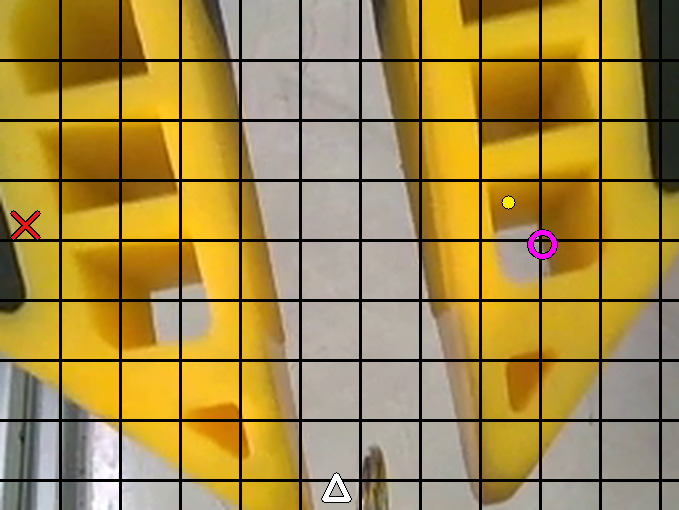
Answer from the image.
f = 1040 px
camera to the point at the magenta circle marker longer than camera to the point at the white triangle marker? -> No
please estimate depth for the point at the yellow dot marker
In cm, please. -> Roughly 10.0 centimeters
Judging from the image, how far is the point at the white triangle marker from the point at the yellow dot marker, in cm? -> Roughly 22.3 centimeters
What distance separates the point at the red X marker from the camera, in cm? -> Roughly 9.3 centimeters
